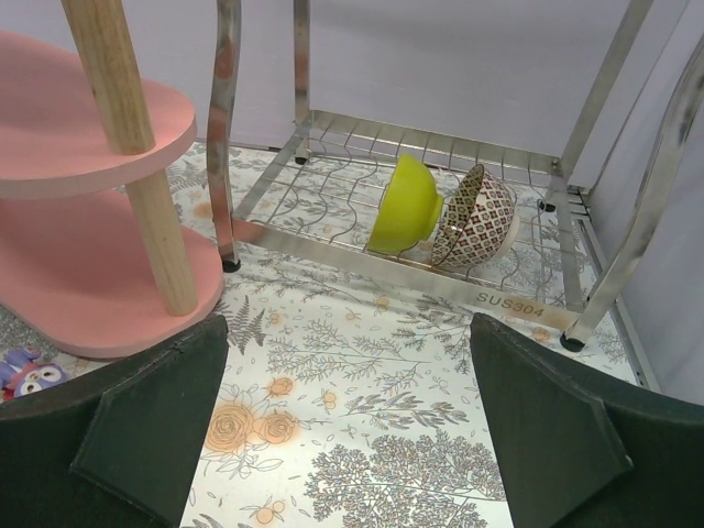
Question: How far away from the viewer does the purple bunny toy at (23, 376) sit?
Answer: approx. 34 cm

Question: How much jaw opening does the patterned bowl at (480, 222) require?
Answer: approx. 8 cm

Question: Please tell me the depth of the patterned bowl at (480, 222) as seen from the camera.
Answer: approx. 41 cm

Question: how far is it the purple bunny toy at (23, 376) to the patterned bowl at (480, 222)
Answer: approx. 41 cm

